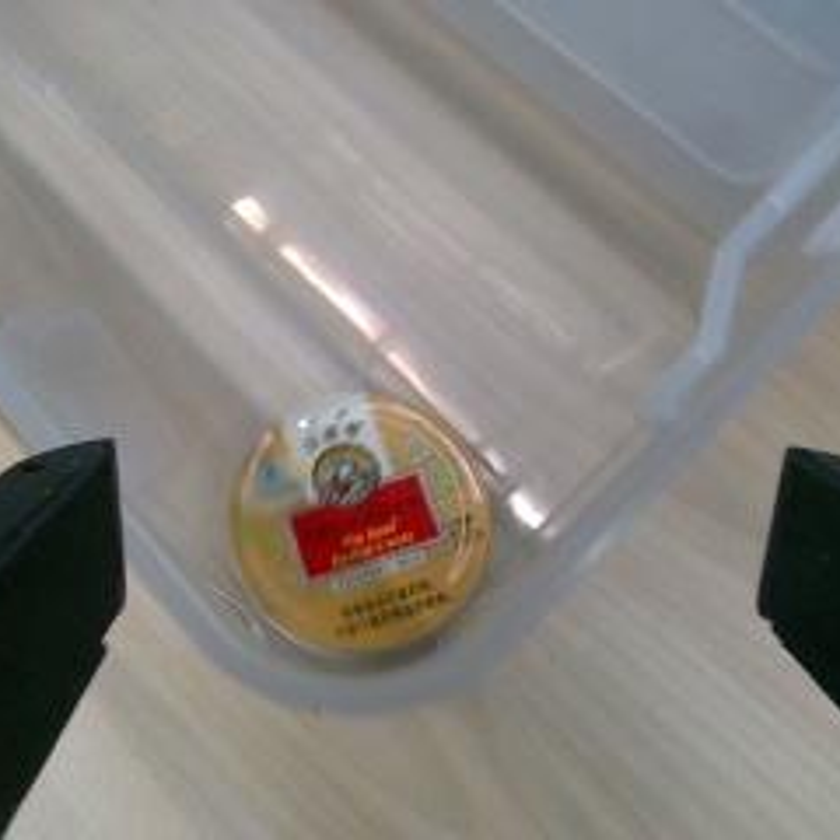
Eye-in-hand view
the round gold candy tin width (inches) = 2.7
the round gold candy tin distance from viewpoint (inches) = 8.0
